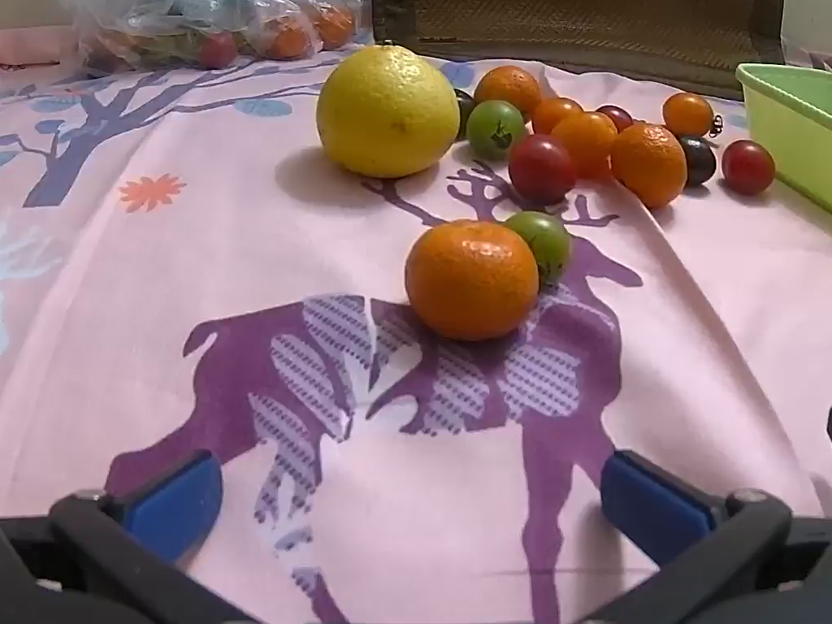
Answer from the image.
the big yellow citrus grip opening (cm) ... 6
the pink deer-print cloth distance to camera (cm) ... 21
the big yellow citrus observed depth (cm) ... 24
